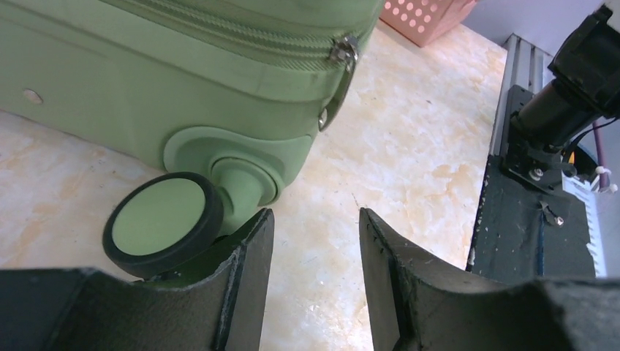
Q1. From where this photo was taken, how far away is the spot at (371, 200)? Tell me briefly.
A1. Somewhere near 26 cm.

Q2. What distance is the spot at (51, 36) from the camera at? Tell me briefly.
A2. 13 cm from the camera.

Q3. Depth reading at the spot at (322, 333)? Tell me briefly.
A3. Approximately 19 cm.

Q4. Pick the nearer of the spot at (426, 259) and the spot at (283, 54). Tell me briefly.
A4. That's the spot at (426, 259).

